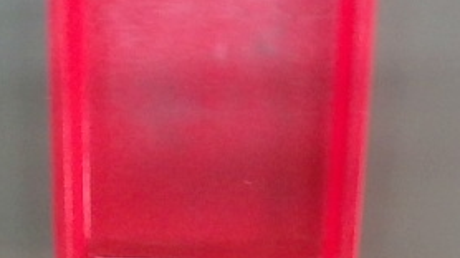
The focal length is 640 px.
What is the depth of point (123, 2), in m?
0.545
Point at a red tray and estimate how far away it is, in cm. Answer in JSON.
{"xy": [212, 37], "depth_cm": 55.1}
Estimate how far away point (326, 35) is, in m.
0.551
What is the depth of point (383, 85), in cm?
55.9
